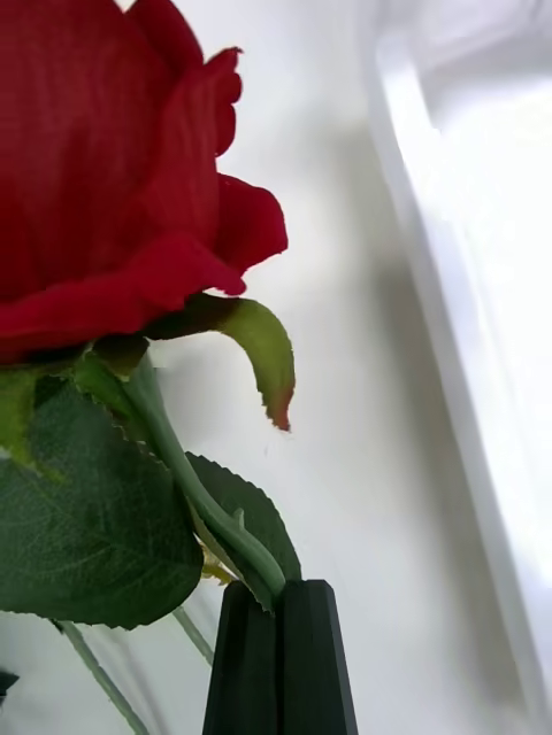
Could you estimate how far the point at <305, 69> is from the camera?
20.2 cm
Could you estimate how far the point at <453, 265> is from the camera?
16.1 cm
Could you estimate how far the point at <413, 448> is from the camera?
21.1 cm
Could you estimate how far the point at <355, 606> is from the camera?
22.4 cm
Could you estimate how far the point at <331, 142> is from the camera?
20.3 cm
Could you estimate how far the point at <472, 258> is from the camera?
19.2 cm
